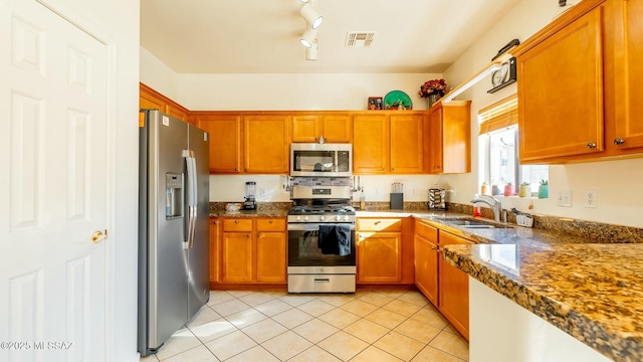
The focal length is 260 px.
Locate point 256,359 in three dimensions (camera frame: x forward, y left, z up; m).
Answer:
(1.84, 0.46, -1.28)

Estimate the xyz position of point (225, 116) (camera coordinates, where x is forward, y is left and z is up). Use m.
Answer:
(3.31, 1.24, 0.84)

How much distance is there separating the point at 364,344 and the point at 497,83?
2543 millimetres

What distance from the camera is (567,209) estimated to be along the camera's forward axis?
1765 millimetres

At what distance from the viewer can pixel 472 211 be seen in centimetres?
279

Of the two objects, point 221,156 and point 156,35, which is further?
point 221,156

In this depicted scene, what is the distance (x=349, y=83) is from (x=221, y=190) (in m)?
2.32

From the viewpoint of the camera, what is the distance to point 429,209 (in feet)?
11.1

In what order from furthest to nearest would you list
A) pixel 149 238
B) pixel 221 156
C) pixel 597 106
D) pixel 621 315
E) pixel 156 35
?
pixel 221 156, pixel 156 35, pixel 149 238, pixel 597 106, pixel 621 315

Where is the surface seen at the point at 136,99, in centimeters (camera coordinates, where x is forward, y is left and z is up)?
(179, 130, 57)

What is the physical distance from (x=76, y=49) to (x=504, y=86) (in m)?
3.11

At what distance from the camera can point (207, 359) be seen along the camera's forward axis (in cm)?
184

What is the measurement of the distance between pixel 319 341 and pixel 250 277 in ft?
4.13

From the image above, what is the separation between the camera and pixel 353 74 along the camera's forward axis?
357cm

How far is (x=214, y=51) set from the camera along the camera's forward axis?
9.74ft

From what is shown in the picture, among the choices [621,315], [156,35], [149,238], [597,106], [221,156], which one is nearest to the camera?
[621,315]

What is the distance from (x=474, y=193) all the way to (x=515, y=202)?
59 centimetres

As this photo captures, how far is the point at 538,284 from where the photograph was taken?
1.73ft

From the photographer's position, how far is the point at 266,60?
10.5ft

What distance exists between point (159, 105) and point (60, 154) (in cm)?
149

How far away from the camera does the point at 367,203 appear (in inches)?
139

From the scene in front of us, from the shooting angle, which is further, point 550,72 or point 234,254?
point 234,254

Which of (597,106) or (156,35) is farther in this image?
(156,35)
